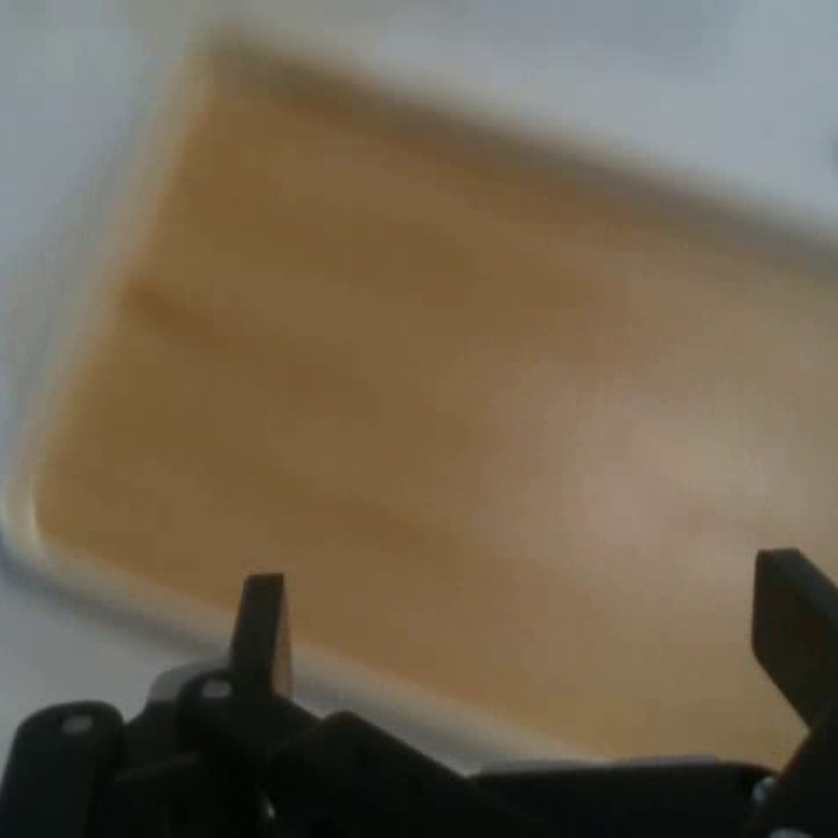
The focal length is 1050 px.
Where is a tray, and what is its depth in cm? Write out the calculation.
Pixel: (465, 472)
Edge pixels: (391, 705), (580, 159)
Span in pixels = √((580 - 391)² + (705 - 159)²) = 578 px
Physical span ≈ 20.1 cm
Distance from the camera = focal length × physical span / span in pixels = 1050 × 20.1 / 578 = 36.5 cm
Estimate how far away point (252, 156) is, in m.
0.380
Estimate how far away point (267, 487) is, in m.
0.350
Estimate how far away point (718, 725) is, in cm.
33.2
